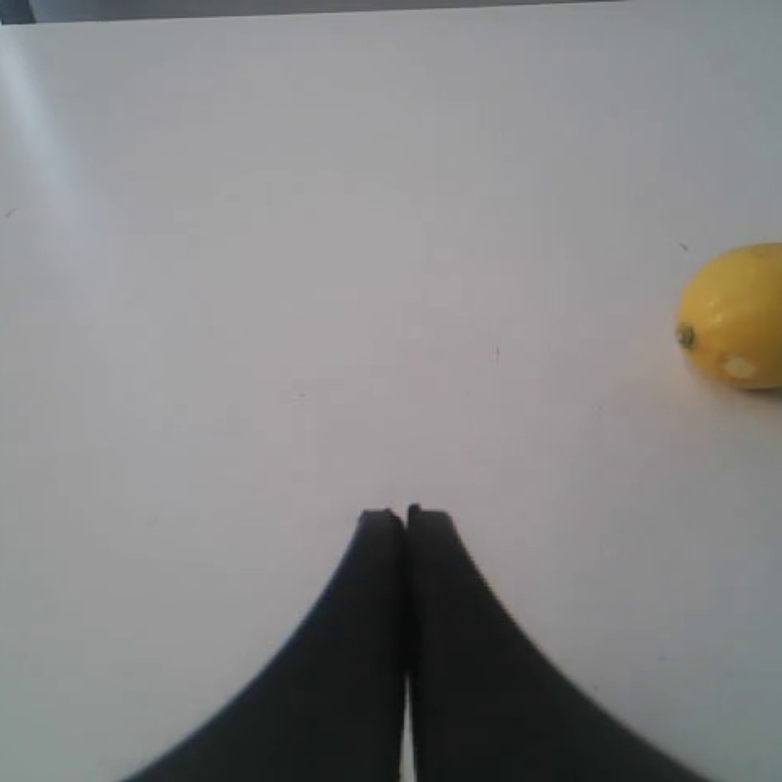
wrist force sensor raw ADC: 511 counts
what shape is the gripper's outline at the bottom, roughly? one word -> Triangular
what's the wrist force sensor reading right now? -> 511 counts
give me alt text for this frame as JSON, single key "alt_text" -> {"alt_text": "Wrist camera view of a white tabletop with a yellow lemon at the right edge and dark gripper fingers at the bottom"}
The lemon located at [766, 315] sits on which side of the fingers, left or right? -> right
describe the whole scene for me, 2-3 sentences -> A mostly bare white surface with a few small dark marks fills the view. A yellow lemon is partly cut off at the right edge, and the black gripper fingers come up from the bottom centre with their tips close together.
